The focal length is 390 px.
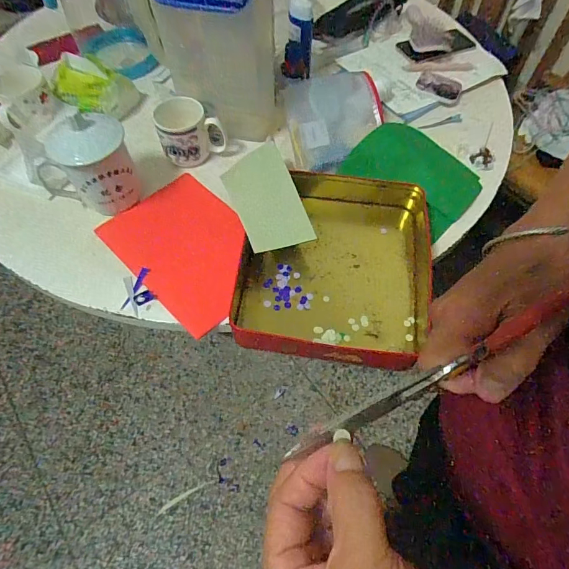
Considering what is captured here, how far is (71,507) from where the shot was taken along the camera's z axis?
3.339ft

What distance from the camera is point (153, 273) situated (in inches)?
21.77

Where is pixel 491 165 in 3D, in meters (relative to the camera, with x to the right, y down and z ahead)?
(0.346, -0.199, 0.659)

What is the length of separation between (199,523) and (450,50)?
4.012ft

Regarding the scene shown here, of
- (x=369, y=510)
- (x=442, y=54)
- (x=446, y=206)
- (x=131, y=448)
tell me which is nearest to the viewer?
(x=369, y=510)

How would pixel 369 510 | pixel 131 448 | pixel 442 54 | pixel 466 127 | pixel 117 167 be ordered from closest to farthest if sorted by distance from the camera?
1. pixel 369 510
2. pixel 117 167
3. pixel 466 127
4. pixel 442 54
5. pixel 131 448

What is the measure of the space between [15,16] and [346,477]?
1932 mm

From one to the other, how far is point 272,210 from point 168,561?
92.2 cm

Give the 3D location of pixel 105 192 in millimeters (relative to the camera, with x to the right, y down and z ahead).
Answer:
(-254, -130, 557)

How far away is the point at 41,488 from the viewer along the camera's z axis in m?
1.04

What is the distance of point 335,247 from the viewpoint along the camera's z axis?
0.58 metres

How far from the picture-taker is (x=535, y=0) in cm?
105.9

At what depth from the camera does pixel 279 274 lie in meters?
0.55

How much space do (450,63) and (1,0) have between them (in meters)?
1.58

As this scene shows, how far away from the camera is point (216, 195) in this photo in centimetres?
64.2

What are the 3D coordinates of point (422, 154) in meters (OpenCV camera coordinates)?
(0.230, -0.216, 0.658)

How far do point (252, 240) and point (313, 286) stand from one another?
10.6 centimetres

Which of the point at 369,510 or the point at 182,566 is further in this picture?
the point at 182,566

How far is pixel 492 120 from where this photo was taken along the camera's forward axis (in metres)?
0.70

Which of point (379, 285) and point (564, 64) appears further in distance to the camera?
point (564, 64)

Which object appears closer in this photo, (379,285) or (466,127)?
(379,285)

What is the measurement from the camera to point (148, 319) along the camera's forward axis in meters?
0.53

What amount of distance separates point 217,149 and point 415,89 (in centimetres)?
39.7
